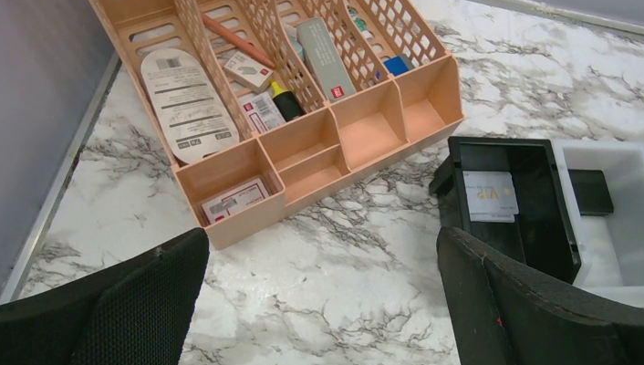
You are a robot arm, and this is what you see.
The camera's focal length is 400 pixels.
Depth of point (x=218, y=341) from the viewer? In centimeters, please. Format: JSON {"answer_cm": 39.7}
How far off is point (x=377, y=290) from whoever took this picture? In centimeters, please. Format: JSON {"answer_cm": 42.7}
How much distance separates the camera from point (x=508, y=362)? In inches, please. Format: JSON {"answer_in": 3.4}
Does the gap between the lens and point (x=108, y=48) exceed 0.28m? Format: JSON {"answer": true}
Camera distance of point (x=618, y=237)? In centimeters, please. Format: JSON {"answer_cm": 45.8}
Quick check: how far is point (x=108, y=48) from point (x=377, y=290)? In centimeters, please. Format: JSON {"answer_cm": 46.5}
